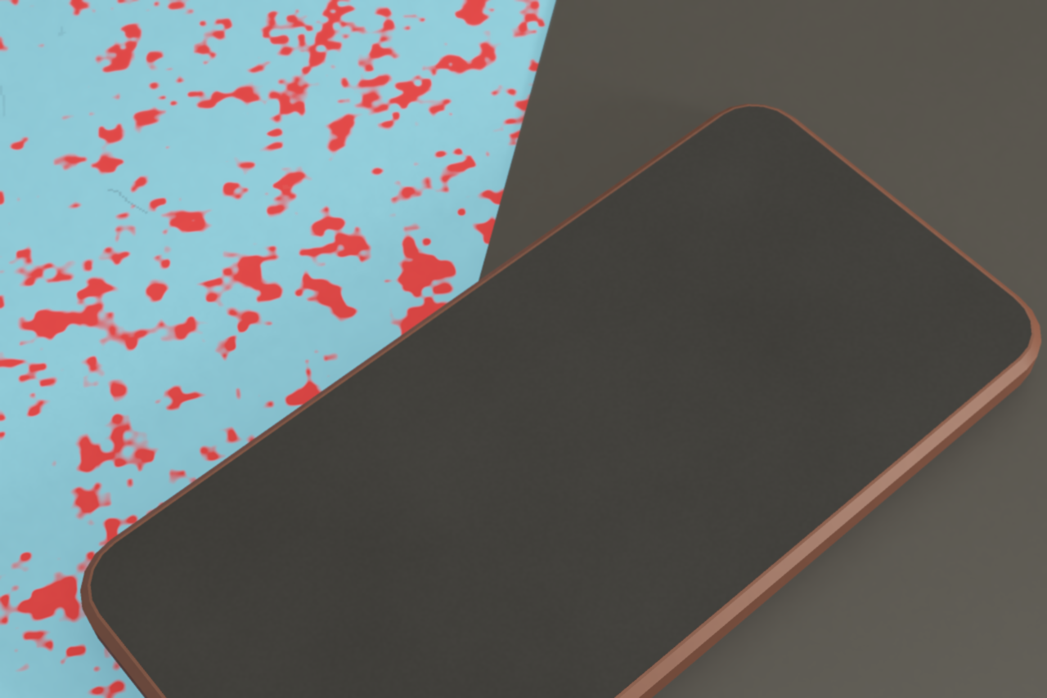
Prompt: Compare the point at [636, 389] with the point at [968, 97]: which one is closer to the camera? Tell me briefly.
Response: The point at [636, 389] is nearer the lens.

Prompt: Depth estimate for the phone near [581, 446], please. Answer in cm. Tell me briefly.
Response: Estimated at 28.6 cm.

Prompt: What's the depth of the point at [771, 507] in this frame? Answer in cm. Tell me briefly.
Response: It's 28.0 cm away.

Prompt: How far does the camera sit from the point at [905, 337]? Answer in cm. Tell me briefly.
Response: I'd say 29.7 cm.

